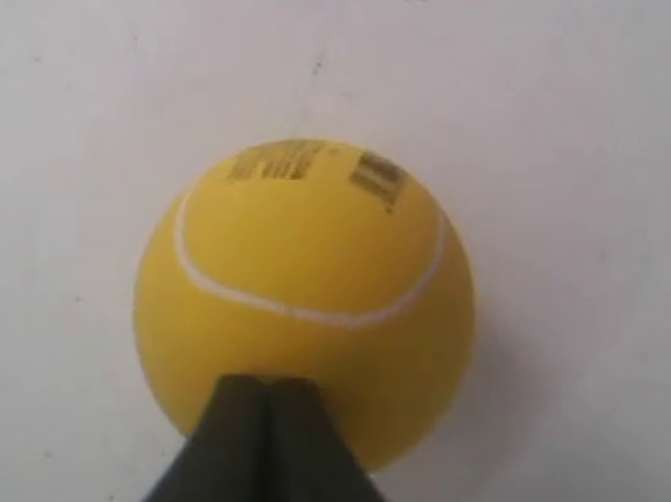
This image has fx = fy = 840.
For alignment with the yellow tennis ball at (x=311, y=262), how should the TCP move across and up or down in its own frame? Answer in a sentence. The gripper should go 0.7 cm right and 2.4 cm up.
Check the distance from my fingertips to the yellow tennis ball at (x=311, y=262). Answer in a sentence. The gap is 2.7 cm.
